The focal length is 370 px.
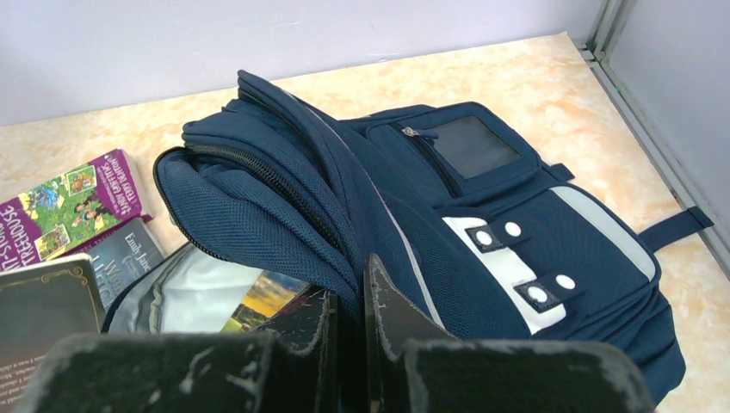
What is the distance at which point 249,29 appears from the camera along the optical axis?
54.9 centimetres

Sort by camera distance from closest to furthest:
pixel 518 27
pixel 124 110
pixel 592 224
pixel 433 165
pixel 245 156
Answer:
pixel 245 156, pixel 592 224, pixel 433 165, pixel 518 27, pixel 124 110

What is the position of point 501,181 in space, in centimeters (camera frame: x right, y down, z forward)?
(14.3, -2.8, 39.0)

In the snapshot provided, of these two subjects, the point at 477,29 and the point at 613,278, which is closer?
the point at 613,278

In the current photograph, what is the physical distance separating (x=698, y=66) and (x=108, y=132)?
832 mm

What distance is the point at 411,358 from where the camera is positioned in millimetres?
33

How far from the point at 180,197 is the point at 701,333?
429 mm

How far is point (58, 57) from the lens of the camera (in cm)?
56.5

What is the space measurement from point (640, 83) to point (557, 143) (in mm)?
192

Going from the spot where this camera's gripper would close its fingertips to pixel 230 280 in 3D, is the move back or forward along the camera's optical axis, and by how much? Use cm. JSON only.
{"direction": "forward", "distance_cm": 23.1}

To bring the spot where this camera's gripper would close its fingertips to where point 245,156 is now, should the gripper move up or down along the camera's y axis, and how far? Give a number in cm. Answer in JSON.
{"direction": "up", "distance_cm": 4.1}

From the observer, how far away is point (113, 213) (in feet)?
1.561

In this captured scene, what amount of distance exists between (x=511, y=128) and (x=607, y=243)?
172mm

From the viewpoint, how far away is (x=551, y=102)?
1.657 feet

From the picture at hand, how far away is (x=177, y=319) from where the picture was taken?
360 mm

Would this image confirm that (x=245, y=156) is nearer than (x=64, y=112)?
Yes

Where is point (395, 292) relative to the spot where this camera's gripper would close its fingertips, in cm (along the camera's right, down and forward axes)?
(1.2, 0.2, -4.9)

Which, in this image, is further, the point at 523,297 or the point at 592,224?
the point at 592,224

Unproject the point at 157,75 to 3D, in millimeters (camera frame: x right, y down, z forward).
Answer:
(-338, -218, 601)

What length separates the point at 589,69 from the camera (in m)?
0.531

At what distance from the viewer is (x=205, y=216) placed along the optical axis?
0.412 feet

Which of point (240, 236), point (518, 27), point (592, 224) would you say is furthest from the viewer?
point (518, 27)

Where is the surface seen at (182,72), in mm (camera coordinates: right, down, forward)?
(-298, -222, 600)

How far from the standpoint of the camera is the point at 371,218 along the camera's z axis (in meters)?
0.159

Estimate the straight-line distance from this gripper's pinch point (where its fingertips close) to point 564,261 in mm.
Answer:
264

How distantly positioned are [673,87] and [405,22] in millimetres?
366

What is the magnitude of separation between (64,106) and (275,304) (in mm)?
587
